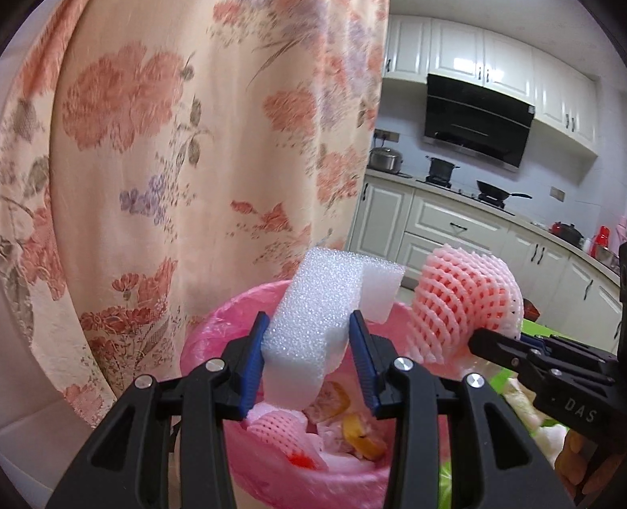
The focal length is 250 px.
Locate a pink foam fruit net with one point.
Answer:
[455,303]

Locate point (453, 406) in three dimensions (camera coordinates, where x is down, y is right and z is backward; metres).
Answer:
(0.051, 0.048, -0.062)

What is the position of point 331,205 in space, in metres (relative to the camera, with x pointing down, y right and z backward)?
(-0.106, 0.040, -0.534)

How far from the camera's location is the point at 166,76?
134 mm

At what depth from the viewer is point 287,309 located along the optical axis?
4.50 inches

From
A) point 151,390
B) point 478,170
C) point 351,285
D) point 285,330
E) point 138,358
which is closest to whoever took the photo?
point 151,390

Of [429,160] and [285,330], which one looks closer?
[285,330]

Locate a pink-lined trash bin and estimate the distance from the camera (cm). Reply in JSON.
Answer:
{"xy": [215, 343], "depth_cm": 18.3}

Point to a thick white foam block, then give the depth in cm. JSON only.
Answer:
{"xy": [311, 291], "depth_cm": 12.5}

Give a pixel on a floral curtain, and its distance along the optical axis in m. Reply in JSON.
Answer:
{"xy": [171, 154], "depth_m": 0.180}

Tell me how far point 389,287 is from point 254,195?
0.236 metres

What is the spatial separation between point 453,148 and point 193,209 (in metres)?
2.205

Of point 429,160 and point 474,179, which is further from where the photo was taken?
point 429,160

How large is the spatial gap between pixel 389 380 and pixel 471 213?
5.632 feet

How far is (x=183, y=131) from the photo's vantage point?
0.193m

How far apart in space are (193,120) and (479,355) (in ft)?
1.040

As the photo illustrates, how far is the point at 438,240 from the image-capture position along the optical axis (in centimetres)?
156.5

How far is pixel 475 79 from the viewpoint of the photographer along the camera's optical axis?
4.012ft

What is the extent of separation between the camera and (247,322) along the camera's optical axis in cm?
23.3

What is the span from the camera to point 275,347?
9.9 cm

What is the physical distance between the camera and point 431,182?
1661mm
